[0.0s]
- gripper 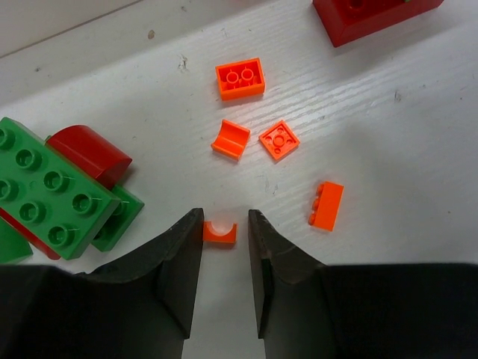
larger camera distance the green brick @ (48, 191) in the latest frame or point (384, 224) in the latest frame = point (384, 224) in the latest frame
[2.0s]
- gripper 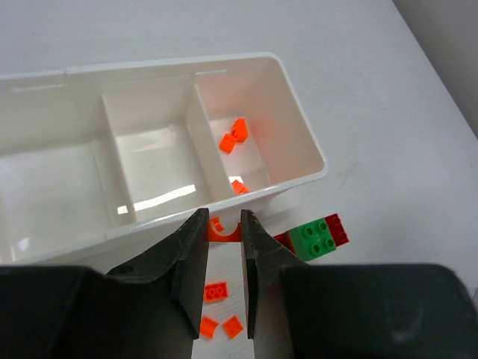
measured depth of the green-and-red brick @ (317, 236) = 26.5 cm
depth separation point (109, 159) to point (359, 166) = 10.5 cm
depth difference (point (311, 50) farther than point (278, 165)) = 12.5 cm
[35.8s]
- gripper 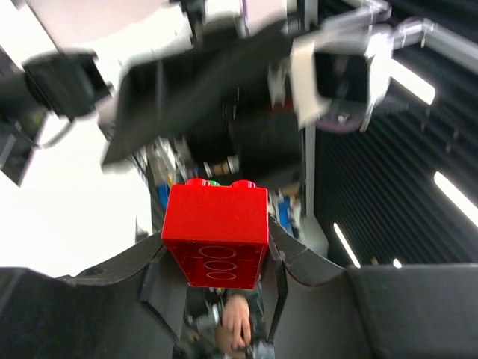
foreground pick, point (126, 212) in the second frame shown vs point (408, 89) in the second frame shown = point (126, 212) in the second frame shown
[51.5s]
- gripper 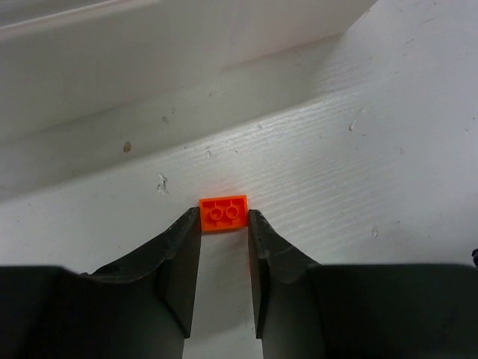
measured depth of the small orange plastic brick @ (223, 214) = 14.9 cm
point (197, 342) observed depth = 15.0 cm
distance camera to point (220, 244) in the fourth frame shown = 15.5 cm
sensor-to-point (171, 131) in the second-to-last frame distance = 15.2 cm
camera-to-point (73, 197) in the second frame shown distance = 28.3 cm
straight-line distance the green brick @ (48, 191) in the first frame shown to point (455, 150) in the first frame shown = 19.9 cm
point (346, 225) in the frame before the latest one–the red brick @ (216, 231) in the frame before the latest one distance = 493.6 cm
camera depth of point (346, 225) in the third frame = 467.4 cm
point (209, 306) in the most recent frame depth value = 15.2 cm
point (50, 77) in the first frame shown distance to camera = 16.8 cm
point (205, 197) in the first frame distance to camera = 15.7 cm
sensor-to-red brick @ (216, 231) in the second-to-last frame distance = 8.7 cm
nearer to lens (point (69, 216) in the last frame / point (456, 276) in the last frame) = point (456, 276) in the last frame
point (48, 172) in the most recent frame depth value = 14.8 cm
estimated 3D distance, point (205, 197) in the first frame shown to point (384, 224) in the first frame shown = 9.5 cm
